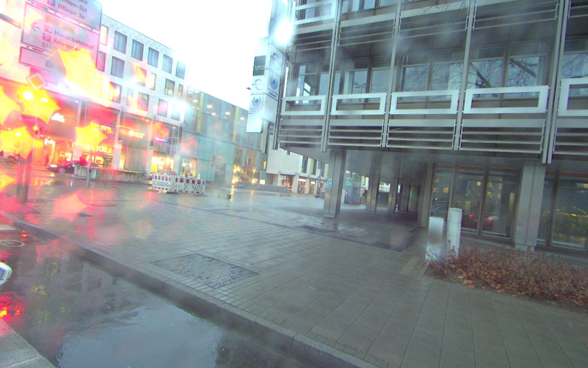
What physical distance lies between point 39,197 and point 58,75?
428cm

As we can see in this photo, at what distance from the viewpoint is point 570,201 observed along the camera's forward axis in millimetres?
25482

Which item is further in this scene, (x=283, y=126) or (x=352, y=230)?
(x=283, y=126)

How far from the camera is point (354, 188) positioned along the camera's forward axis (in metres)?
43.4

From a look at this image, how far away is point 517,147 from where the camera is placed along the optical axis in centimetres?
1055

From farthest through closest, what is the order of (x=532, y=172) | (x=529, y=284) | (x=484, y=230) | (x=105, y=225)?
(x=484, y=230) → (x=532, y=172) → (x=105, y=225) → (x=529, y=284)

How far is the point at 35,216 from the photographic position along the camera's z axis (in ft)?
24.5

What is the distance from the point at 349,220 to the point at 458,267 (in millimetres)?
7525

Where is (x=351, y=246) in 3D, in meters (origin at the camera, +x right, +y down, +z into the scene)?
(1.48, 1.36, 7.95)

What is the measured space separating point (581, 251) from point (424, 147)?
24.9ft

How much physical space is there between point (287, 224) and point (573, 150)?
970 cm

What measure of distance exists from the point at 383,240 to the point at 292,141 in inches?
246

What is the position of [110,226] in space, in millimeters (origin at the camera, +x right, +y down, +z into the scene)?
(-4425, 776, 7226)

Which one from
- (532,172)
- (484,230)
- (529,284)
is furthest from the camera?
(484,230)

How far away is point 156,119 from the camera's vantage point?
49.1m

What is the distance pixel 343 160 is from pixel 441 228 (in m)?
7.25

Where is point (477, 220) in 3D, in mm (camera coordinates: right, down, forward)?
(8346, 1230, 13816)

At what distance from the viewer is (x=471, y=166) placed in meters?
14.0

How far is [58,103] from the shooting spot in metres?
40.9

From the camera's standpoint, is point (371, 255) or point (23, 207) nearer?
point (371, 255)

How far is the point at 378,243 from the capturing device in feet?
29.8

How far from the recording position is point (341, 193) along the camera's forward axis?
47.1ft

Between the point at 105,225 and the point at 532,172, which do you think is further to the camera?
the point at 532,172
